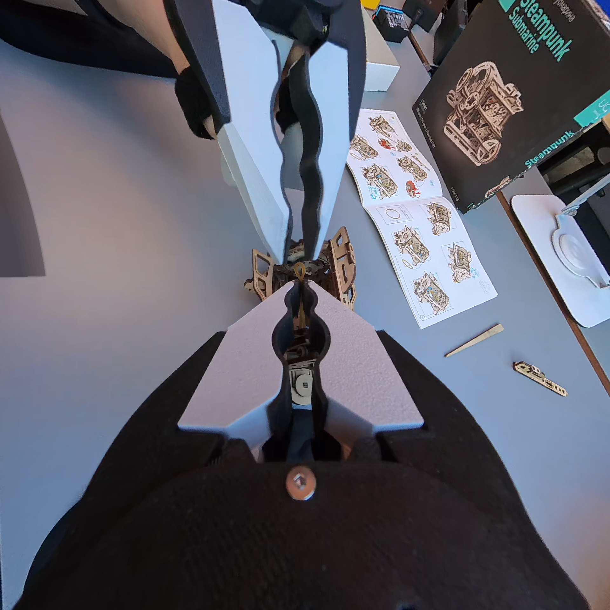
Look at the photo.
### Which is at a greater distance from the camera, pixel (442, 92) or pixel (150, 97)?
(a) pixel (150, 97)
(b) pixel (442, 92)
(b)

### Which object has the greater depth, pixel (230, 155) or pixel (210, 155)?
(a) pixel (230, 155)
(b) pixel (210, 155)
(b)

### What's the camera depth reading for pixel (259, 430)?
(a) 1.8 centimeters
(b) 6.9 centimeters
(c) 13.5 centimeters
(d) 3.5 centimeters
(b)

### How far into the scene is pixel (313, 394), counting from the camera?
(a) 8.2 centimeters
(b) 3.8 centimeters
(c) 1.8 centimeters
(a)

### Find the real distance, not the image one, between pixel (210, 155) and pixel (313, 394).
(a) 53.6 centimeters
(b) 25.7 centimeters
(b)

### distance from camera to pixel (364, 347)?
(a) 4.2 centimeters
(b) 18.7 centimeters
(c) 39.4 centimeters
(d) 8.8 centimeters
(d)

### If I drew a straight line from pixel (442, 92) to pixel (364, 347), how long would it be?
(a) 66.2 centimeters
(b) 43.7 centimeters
(b)

